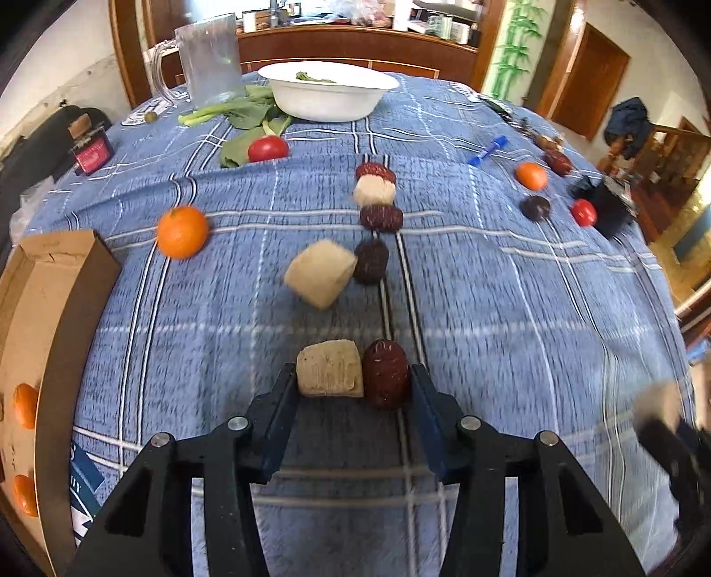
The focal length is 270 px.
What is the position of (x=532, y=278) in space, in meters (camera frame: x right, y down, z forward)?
(0.121, -0.014, 0.157)

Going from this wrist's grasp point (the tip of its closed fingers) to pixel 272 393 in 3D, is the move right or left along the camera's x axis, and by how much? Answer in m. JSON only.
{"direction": "left", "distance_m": 0.030}

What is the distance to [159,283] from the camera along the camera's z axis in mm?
142

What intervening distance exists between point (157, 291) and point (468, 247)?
0.201 meters

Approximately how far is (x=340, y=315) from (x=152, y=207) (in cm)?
19.0

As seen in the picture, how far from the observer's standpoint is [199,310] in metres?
0.134

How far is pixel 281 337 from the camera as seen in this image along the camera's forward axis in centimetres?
13.1

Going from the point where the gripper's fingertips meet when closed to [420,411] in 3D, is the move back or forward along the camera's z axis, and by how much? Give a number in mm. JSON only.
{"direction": "back", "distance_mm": 39}

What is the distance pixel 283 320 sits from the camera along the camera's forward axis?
0.136 m

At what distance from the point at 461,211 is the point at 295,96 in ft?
0.616

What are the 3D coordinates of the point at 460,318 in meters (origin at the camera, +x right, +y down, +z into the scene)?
(0.059, 0.011, 0.143)

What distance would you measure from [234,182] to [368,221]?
11.7 centimetres

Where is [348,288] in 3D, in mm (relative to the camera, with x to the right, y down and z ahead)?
(-3, -6, 148)

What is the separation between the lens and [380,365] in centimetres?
10.5

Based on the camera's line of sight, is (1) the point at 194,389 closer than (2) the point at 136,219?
Yes

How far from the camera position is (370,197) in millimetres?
167

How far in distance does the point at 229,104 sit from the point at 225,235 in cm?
22.5

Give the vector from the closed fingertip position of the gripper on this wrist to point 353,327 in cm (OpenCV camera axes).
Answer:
(0.0, -2.0, 0.7)

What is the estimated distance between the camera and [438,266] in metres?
0.161

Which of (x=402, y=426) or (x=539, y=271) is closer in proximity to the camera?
(x=402, y=426)

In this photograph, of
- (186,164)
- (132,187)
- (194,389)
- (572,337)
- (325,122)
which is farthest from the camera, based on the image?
(325,122)

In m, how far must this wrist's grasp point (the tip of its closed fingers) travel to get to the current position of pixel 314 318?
0.033

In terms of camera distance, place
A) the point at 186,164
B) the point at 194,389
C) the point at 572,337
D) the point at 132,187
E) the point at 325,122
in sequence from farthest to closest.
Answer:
the point at 325,122, the point at 186,164, the point at 132,187, the point at 572,337, the point at 194,389

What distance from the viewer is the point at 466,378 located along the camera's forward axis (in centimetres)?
12.7

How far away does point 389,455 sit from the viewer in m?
0.108

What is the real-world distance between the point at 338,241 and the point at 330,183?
0.201ft

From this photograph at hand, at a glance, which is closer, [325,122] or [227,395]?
[227,395]
